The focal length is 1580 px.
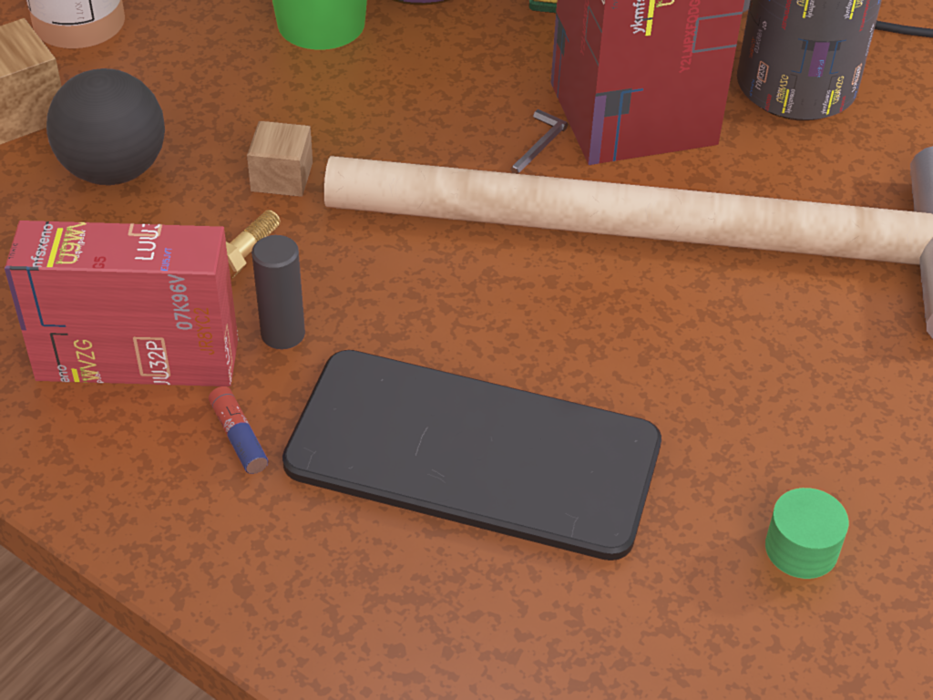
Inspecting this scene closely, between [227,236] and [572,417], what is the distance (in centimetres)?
20.1

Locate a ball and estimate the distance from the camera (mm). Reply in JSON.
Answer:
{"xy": [105, 127], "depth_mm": 751}

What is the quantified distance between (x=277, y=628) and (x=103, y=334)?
0.503 ft

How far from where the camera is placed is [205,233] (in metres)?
0.666

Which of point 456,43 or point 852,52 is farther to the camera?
point 456,43

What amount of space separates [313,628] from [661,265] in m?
0.256

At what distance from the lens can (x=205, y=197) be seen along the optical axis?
0.787 m

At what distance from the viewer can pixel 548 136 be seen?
81.7 centimetres

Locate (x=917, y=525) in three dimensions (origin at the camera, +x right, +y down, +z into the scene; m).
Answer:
(0.189, 0.073, 0.661)

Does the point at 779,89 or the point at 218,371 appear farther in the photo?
the point at 779,89

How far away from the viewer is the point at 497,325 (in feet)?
2.405

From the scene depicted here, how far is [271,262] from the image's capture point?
0.680m

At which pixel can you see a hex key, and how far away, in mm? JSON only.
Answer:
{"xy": [543, 141], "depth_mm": 814}

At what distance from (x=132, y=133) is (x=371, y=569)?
0.255 meters

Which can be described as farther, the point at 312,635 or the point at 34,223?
the point at 34,223

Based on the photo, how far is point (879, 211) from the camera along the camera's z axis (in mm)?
753

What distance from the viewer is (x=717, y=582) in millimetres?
640

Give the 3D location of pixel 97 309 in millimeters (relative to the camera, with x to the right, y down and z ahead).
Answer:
(-156, -17, 668)

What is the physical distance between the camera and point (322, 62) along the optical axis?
862mm
